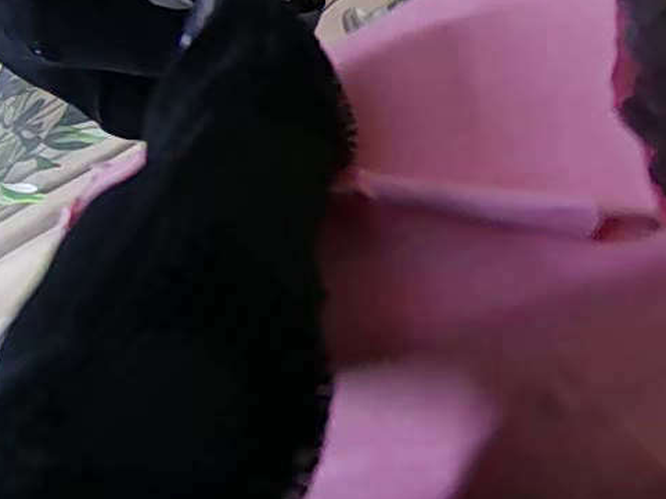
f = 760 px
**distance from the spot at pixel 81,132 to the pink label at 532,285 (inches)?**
28.1 inches.

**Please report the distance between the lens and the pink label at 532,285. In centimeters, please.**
8.0 centimeters.

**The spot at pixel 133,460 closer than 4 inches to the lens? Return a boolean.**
True

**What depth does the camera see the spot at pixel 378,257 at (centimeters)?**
8.9 centimeters.

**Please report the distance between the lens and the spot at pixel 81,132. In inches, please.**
29.2 inches.

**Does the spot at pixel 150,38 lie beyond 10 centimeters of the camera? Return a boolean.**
True

